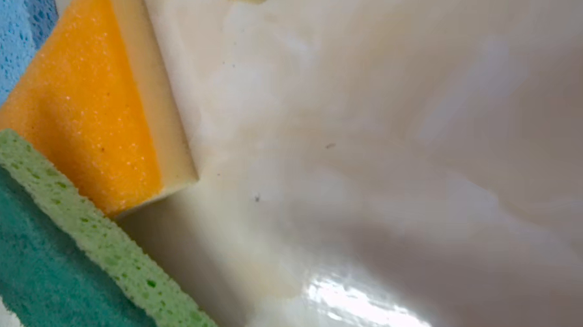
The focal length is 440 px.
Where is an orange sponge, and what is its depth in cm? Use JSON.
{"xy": [92, 106], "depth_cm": 15.2}
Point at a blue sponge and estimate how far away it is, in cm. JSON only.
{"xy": [5, 14], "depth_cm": 20.9}
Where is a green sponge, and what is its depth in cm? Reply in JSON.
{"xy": [109, 247], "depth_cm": 14.5}
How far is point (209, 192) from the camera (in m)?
0.145
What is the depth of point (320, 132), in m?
0.112
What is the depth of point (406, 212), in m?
0.099
